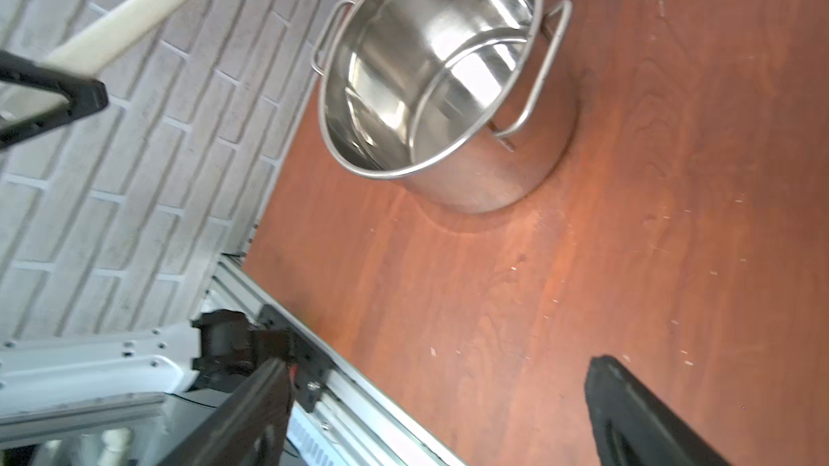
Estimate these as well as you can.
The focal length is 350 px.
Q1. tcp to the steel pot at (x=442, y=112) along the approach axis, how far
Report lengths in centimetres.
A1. 43cm

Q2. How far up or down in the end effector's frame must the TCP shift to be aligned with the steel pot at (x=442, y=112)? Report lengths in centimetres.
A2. down by 5cm

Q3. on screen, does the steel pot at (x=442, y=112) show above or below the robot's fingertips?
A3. above

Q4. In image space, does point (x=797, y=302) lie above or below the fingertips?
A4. above

